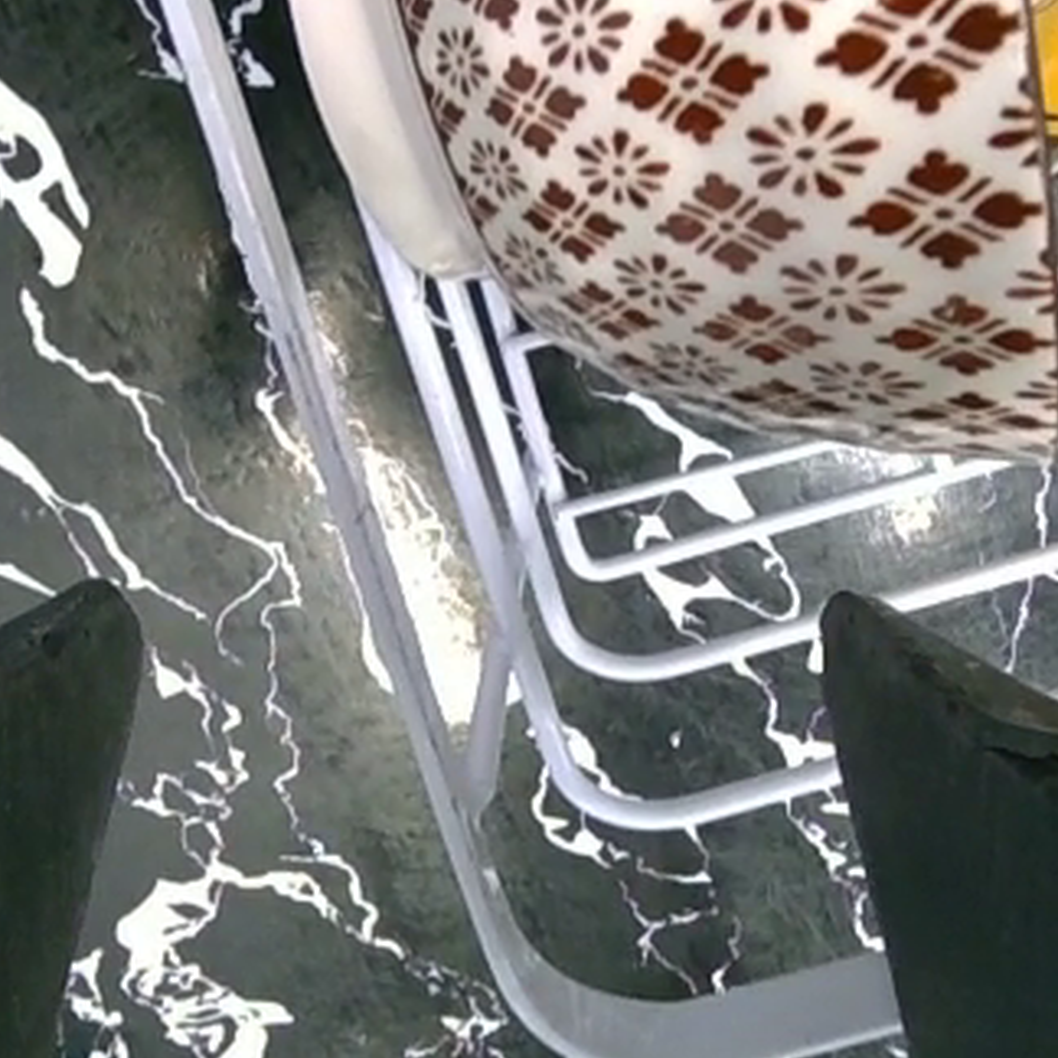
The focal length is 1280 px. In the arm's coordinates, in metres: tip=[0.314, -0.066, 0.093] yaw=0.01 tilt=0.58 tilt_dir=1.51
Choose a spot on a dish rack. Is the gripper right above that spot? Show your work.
Dish rack: at (478, 364)
Where the gripper would land: (470, 428)
Error right in the image ≈ 0.002 m
Error up in the image ≈ 0.011 m
Image right, in the arm's axes = (cos(yaw), sin(yaw)) = (cos(0.01), sin(0.01)) = (1.000, 0.010)
Image up, in the arm's axes = (-sin(yaw), cos(yaw)) = (-0.010, 1.000)
Move = error right × image right + error up × image up = 0.002 × (1.000, 0.010) + 0.011 × (-0.010, 1.000) = (0.002, 0.011) m
New position = tip + move = (0.314, -0.066) + (0.002, 0.011) = (0.316, -0.055) m
Distance to move = √(0.002² + 0.011²) = 0.011 m
Lined up (within 0.02 m)? 0.011 < 0.02, so yes
